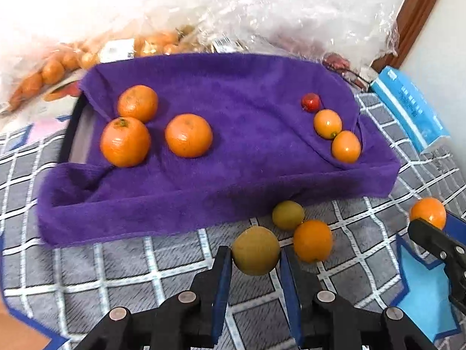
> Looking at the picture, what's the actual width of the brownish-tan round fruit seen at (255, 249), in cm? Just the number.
2.4
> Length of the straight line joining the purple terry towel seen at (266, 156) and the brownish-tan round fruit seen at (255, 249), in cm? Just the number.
12.6
